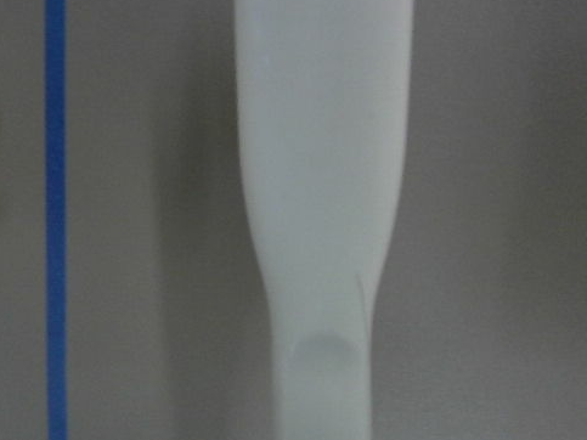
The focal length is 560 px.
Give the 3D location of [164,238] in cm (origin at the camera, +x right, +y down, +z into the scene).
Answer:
(-6.3, 0.9, 27.5)

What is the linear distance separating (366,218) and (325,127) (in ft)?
0.077

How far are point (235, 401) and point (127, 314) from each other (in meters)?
0.070

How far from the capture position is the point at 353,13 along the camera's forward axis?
12.8 cm

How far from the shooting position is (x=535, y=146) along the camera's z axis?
0.274 m

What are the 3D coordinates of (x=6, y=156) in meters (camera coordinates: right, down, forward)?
(-0.140, -0.031, 0.267)

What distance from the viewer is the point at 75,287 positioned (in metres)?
0.278

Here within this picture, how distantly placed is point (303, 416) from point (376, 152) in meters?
0.063

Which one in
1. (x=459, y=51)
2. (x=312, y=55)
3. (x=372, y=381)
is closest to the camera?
(x=312, y=55)

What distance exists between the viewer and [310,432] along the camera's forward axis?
0.430 feet

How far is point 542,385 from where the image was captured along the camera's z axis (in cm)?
29.3

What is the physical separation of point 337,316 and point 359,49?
0.202ft

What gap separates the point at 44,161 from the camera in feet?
0.879

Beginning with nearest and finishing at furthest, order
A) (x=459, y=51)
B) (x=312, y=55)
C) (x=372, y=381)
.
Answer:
(x=312, y=55)
(x=459, y=51)
(x=372, y=381)

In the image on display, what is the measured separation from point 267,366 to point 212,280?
52 mm

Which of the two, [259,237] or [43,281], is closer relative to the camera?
[259,237]

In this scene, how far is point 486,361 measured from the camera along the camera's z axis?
0.953 ft

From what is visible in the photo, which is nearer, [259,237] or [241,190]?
[259,237]

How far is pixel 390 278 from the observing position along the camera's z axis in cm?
28.3

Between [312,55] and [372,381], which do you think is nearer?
[312,55]

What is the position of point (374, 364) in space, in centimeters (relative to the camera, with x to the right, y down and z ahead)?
(4.1, 7.3, 29.0)

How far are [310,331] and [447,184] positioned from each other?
0.168 metres

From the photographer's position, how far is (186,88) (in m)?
0.264
